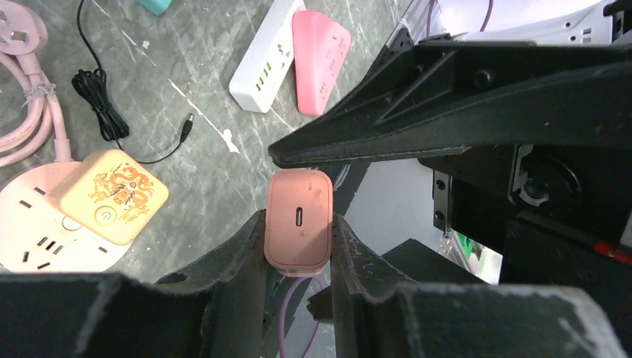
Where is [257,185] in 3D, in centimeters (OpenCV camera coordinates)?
(-7.7, 0.6, 42.9)

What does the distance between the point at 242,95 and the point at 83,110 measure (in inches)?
6.16

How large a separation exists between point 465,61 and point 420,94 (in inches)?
0.84

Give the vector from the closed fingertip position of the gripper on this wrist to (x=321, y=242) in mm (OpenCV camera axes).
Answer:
(9, 7, -21)

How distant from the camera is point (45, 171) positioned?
0.249 meters

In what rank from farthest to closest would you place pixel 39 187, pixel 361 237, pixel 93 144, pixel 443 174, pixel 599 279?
1. pixel 361 237
2. pixel 93 144
3. pixel 39 187
4. pixel 443 174
5. pixel 599 279

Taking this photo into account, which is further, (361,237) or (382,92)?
(361,237)

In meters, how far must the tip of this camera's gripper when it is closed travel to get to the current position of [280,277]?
0.335

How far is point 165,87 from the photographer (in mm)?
339

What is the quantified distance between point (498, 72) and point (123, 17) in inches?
13.40

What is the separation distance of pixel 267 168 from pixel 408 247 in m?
0.288

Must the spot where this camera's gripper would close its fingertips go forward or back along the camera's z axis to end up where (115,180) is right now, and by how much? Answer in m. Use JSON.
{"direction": "forward", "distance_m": 0.083}

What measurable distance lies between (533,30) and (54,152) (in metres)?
0.573

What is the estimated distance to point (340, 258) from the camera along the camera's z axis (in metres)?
0.093

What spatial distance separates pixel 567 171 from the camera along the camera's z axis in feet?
0.407

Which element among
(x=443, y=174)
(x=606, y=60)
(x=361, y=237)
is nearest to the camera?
(x=606, y=60)

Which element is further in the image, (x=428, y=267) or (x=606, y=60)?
(x=428, y=267)

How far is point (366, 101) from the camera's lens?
0.433 feet

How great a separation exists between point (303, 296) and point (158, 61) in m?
0.371

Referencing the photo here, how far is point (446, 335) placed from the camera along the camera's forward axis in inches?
1.20

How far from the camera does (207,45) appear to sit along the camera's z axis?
1.216 feet

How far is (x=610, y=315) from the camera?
4.62 inches

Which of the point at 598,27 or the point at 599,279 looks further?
the point at 598,27

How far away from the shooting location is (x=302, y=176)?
0.138 meters

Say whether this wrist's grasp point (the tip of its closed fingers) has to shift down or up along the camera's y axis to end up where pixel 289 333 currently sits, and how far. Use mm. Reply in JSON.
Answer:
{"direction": "down", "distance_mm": 210}

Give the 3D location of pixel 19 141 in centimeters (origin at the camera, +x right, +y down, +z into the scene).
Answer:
(-23.7, -3.2, 25.5)

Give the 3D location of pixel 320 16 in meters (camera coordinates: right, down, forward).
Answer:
(0.007, -0.214, 0.418)
